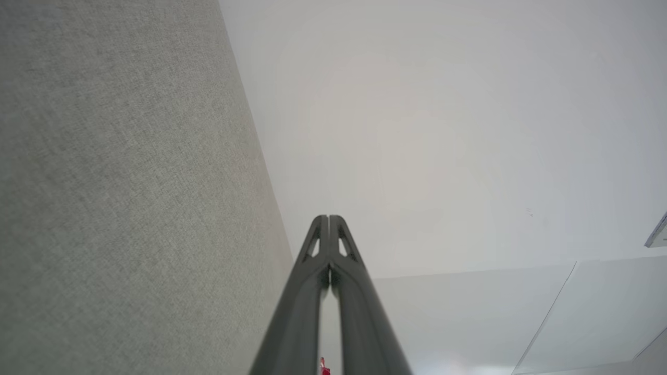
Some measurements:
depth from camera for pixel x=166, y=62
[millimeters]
188
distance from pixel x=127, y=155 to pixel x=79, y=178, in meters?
0.030
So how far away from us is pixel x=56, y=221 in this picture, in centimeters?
11.0
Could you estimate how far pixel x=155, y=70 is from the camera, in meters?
0.177
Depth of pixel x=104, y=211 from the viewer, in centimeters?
13.2
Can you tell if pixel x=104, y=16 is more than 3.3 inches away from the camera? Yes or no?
yes
